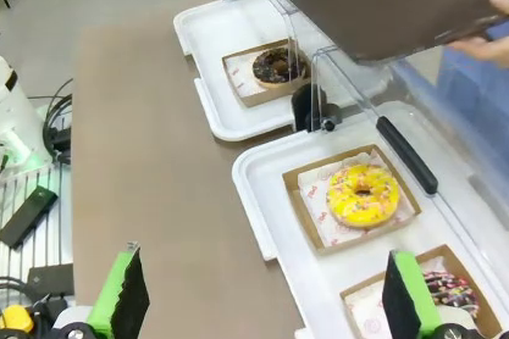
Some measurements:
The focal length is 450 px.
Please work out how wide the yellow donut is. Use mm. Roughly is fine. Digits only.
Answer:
93
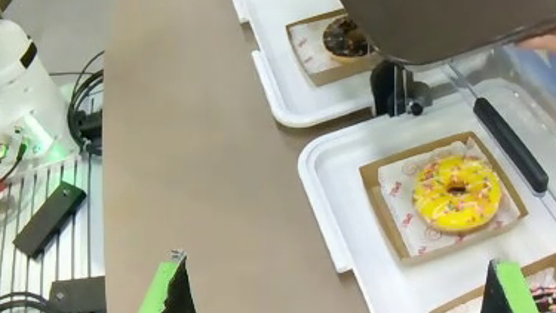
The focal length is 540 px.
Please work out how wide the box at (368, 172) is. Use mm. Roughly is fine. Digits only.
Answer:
147
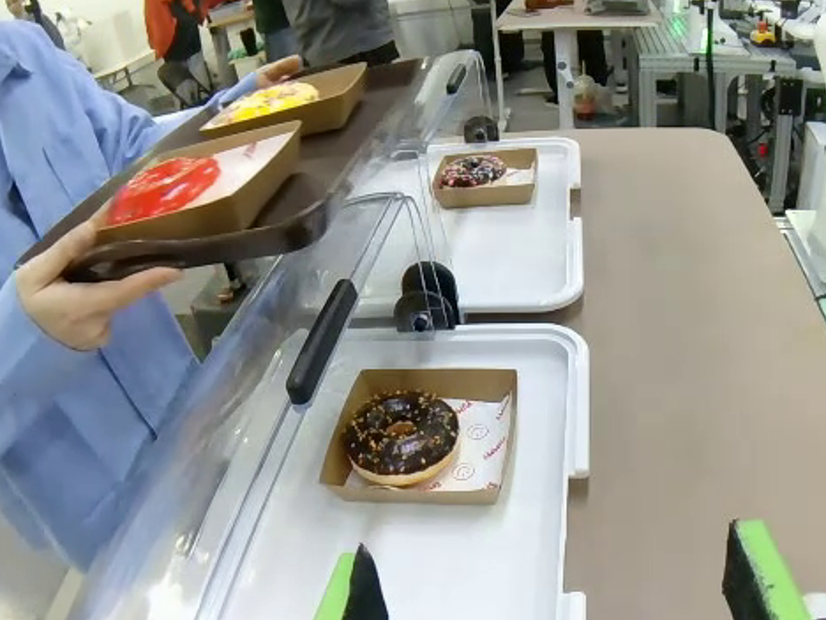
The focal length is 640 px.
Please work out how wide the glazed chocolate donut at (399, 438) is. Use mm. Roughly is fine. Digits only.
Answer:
92
